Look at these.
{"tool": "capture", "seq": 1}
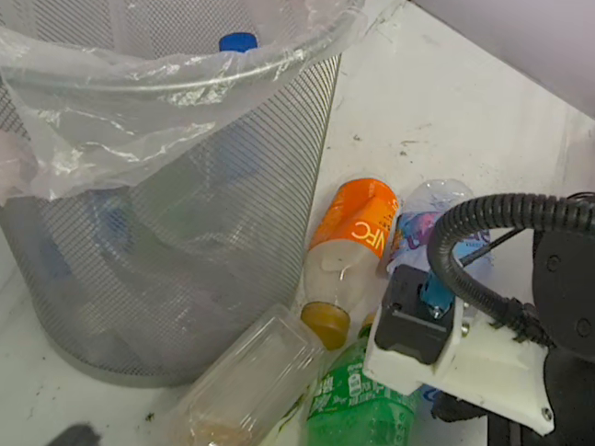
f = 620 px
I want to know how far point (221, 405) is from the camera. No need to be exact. 46 centimetres
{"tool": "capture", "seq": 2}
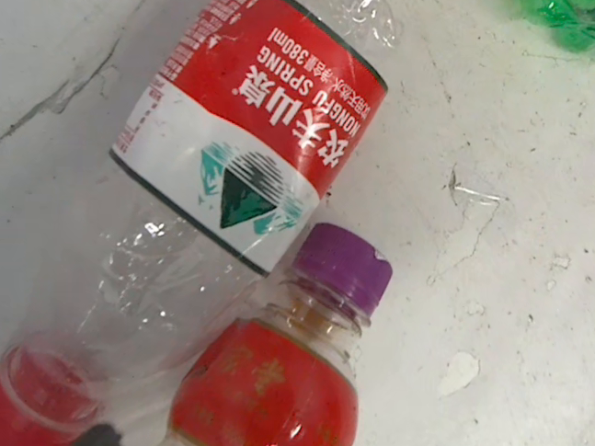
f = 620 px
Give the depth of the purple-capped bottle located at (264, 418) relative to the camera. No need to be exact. 19 centimetres
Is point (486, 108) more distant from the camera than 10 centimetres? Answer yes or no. Yes
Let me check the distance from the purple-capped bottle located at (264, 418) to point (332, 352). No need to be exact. 3 centimetres
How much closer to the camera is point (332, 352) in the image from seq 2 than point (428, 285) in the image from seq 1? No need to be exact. 10 centimetres
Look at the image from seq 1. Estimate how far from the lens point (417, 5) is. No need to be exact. 100 centimetres
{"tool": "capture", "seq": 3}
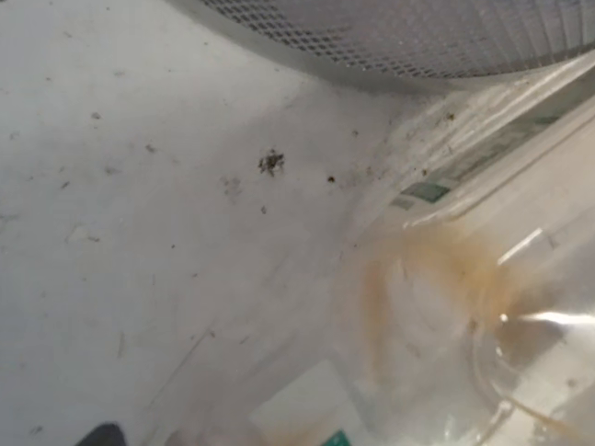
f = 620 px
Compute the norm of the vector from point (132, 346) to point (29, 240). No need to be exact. 3 centimetres
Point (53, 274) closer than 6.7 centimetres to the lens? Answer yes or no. No
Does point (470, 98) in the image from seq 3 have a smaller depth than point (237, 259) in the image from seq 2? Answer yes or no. Yes
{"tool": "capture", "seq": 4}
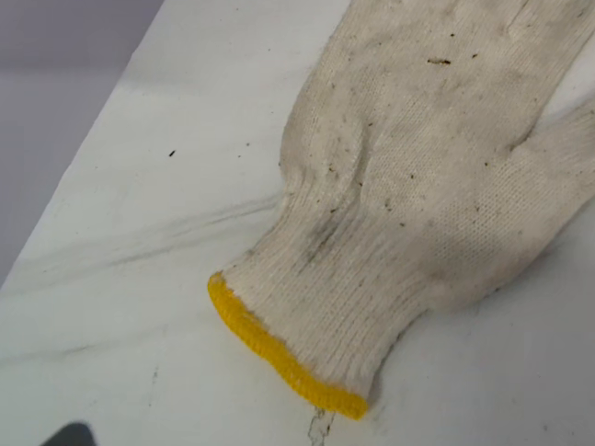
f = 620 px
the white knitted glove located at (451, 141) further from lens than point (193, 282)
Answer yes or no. No
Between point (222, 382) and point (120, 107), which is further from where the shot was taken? Point (120, 107)
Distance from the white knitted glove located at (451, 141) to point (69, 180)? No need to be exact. 20 centimetres
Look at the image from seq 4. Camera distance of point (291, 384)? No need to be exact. 21 centimetres
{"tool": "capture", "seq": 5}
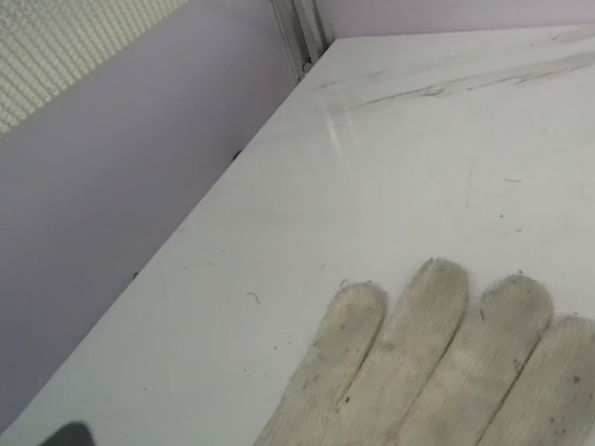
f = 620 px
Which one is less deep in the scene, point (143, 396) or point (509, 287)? Point (509, 287)
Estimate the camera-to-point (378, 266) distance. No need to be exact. 31 centimetres
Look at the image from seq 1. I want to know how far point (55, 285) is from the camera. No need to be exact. 45 centimetres
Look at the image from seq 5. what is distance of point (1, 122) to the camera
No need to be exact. 20 centimetres
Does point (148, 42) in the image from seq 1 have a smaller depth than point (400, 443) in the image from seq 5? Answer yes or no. No
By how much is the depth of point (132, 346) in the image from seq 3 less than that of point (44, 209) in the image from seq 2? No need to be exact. 9 centimetres
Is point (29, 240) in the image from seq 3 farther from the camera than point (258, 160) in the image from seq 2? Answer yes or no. No
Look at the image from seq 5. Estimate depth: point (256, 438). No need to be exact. 26 centimetres
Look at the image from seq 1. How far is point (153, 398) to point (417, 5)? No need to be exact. 73 centimetres
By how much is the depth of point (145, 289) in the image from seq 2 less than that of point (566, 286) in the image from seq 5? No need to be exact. 7 centimetres
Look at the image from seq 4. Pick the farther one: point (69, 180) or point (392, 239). Point (69, 180)
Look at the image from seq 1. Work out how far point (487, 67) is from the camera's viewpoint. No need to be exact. 82 centimetres
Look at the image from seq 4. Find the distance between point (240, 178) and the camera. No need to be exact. 27 centimetres
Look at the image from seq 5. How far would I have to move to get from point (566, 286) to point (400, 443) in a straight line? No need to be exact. 9 centimetres
